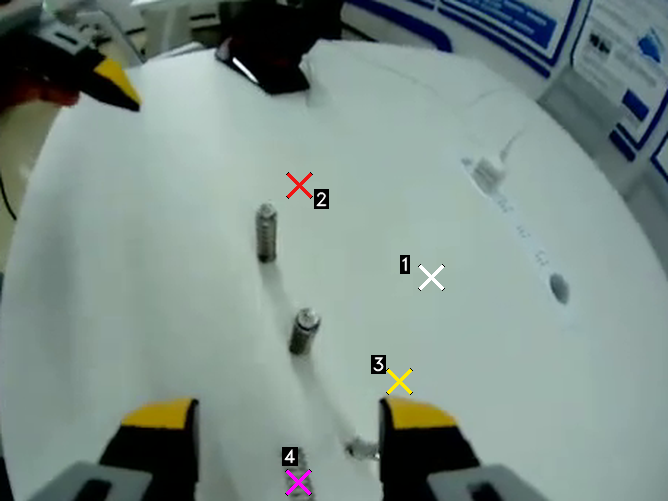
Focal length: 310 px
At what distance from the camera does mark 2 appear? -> 30.8 centimetres
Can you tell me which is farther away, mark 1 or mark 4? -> mark 1
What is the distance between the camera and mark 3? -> 21.3 centimetres
